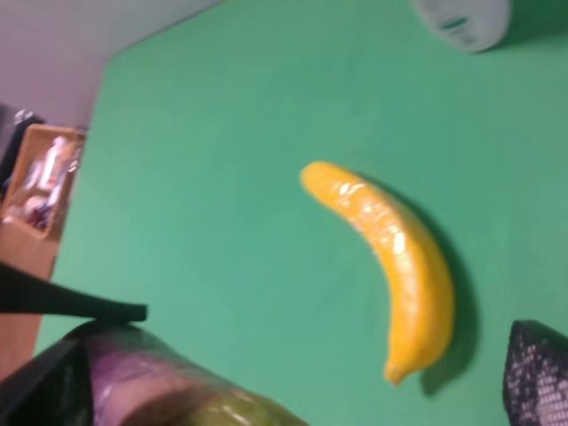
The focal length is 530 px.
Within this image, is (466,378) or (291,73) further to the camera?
(291,73)

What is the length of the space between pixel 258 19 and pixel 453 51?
0.267 metres

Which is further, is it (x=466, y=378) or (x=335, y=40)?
(x=335, y=40)

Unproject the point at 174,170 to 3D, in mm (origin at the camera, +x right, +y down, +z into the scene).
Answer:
(-124, -53, 619)

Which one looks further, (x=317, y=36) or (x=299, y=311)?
(x=317, y=36)

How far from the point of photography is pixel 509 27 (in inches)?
14.57

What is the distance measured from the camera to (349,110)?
45.2 cm

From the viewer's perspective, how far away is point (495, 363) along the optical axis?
308 mm

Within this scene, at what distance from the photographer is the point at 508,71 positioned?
0.360m

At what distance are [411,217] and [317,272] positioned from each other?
97 millimetres

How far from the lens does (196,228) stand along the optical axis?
1.793 feet

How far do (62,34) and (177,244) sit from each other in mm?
389

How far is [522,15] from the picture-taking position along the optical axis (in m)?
0.366

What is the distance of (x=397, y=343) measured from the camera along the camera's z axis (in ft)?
1.031

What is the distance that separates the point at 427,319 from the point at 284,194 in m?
0.198

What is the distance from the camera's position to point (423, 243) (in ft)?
1.100

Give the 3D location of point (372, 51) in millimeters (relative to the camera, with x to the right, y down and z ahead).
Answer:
(77, -141, 456)

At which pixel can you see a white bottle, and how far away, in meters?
(461, 19), 0.354 meters
